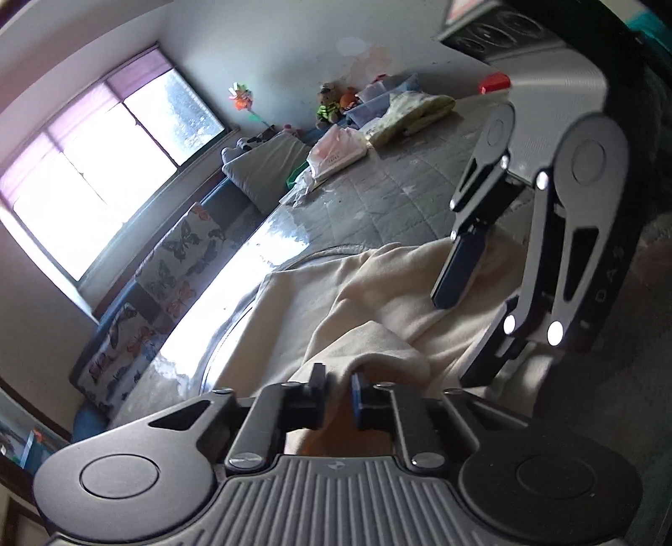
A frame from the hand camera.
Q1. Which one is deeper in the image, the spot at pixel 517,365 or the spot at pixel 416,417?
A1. spot at pixel 517,365

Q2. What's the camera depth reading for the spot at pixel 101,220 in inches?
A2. 80.1

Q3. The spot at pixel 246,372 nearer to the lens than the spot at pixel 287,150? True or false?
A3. True

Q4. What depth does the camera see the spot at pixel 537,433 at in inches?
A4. 2.4

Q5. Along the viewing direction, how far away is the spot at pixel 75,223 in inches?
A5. 73.6

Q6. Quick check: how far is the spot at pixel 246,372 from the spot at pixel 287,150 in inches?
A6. 80.2

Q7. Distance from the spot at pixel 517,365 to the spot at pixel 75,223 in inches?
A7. 116.3

